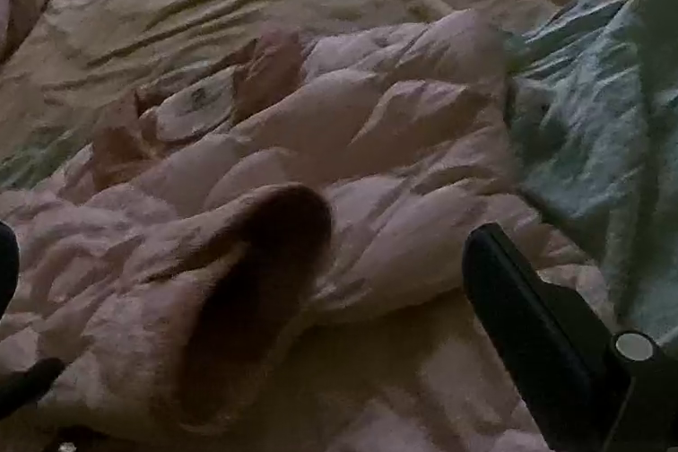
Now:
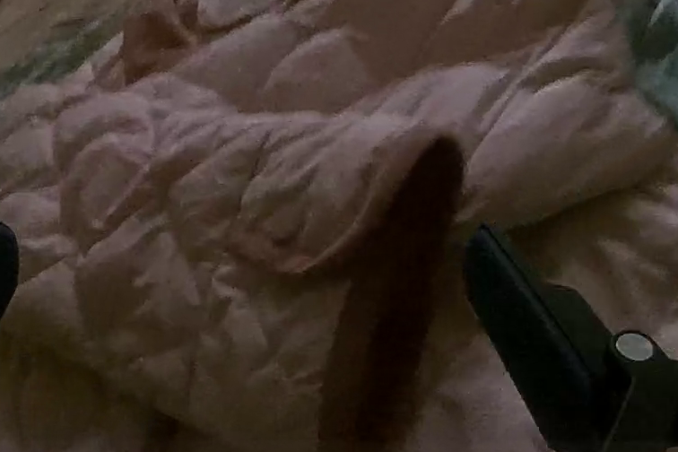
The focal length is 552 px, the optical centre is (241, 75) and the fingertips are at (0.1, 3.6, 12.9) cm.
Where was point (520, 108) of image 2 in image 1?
[407, 211]
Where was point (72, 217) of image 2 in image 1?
[40, 300]
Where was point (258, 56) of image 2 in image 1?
[204, 171]
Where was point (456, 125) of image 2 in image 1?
[354, 226]
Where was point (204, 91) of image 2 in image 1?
[158, 201]
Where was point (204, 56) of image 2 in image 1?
[160, 169]
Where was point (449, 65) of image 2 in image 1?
[356, 178]
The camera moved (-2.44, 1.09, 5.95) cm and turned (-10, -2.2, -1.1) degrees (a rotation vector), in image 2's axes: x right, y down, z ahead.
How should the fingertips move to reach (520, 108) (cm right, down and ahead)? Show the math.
Match in image 1: (407, 211)
Lens distortion: too large to triangulate
Depth: about 21.5 cm
Right of the camera: about 12.0 cm
Down from the camera: about 1.4 cm
From the fingertips = (right, down, depth) - fingertips = (12.0, 1.4, 21.5) - (0.1, 3.6, 12.9) = (11.9, -2.2, 8.6) cm
Would the fingertips close on that exact spot? no
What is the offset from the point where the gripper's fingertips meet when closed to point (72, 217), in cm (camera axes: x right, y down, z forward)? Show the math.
Match in image 1: (40, 300)
Lens distortion: too large to triangulate
Depth: about 30.0 cm
Right of the camera: about -9.7 cm
Down from the camera: about 8.2 cm
From the fingertips = (right, down, depth) - fingertips = (-9.7, 8.2, 30.0) - (0.1, 3.6, 12.9) = (-9.8, 4.6, 17.1) cm
Would the fingertips close on that exact spot? no
